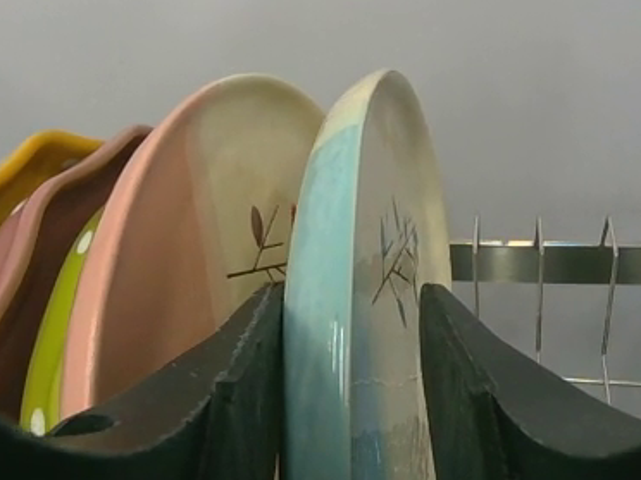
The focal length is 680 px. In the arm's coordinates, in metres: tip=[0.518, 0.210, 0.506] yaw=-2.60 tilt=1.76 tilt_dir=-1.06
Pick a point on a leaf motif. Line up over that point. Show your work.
Leaf motif: pixel (255, 214)
Where the gripper would land: (352, 299)
Error right in the picture ≈ -0.033 m
Error up in the picture ≈ 0.058 m
Picture right, in the arm's axes = (cos(yaw), sin(yaw)) = (cos(-2.60), sin(-2.60)) = (-0.857, -0.516)
Picture up, in the arm's axes = (-sin(yaw), cos(yaw)) = (0.516, -0.857)
Move = error right · picture right + error up · picture up = -0.033 · (-0.857, -0.516) + 0.058 · (0.516, -0.857) = (0.058, -0.033) m
Target = tip + move = (0.518, 0.210) + (0.058, -0.033) = (0.576, 0.177) m
Distance to move = √(0.058² + (-0.033)²) = 0.067 m
Lined up already (within 0.02 m)? 0.067 ≥ 0.02, so no
